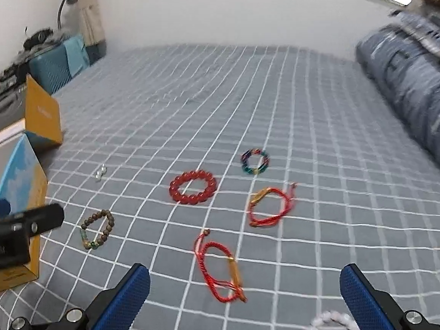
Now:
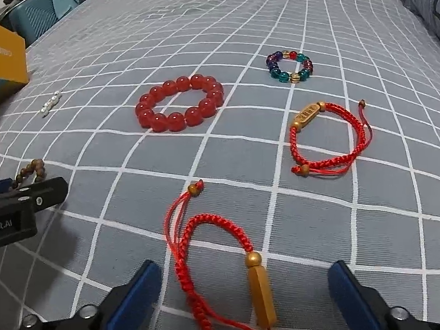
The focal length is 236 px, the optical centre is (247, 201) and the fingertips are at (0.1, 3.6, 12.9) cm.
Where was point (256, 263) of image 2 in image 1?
[232, 260]
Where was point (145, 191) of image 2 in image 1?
[181, 233]
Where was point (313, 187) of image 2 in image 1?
[259, 231]
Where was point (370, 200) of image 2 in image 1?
[288, 236]
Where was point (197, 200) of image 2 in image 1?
[207, 237]
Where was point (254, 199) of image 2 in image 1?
[232, 237]
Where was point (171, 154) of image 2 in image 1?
[192, 215]
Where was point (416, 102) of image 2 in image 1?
[337, 176]
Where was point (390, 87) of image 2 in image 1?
[320, 167]
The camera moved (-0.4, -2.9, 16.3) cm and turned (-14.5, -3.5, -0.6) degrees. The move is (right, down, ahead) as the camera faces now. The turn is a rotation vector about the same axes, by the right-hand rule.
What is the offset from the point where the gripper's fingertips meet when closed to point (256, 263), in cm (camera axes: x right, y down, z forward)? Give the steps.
In image 1: (232, 260)
Lens distortion: small
With the camera's turn undone = (232, 260) rotated by (14.5, 3.5, 0.6) degrees = (246, 199)
Parallax in y = 199 − 263 = -64 px
Pixels from centre = 199 − 201 = -2 px
Depth = (focal length × move down − pixels from centre × move ahead) ÷ parallax = (236 × (-2.9) − (-2) × 16.3) ÷ (-64) = (-684.4 − (-32.6)) ÷ (-64) = -651.8 ÷ (-64) = 10.2 cm
Right of the camera = (x − centre x) × depth ÷ focal length = (256 − 247) × 10.2 ÷ 236 = 0.4 cm
Down from the camera = (y − centre y) × depth ÷ focal length = (263 − 201) × 10.2 ÷ 236 = 2.7 cm
Offset = (right, down, depth) − fingertips = (0.4, 2.7, 10.2) − (0.1, 3.6, 12.9) = (0.3, -0.9, -2.7) cm
If I closed now, would that point be between the fingertips? maybe
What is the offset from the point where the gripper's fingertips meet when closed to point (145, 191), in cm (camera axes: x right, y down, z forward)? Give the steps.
In image 1: (181, 233)
Lens distortion: too large to triangulate
Depth ≈ 13.0 cm
Right of the camera ≈ -6.0 cm
Down from the camera ≈ -0.6 cm
Offset = (right, down, depth) − fingertips = (-6.0, -0.6, 13.0) − (0.1, 3.6, 12.9) = (-6.1, -4.2, 0.1) cm
If I closed now, would that point be between the fingertips? no
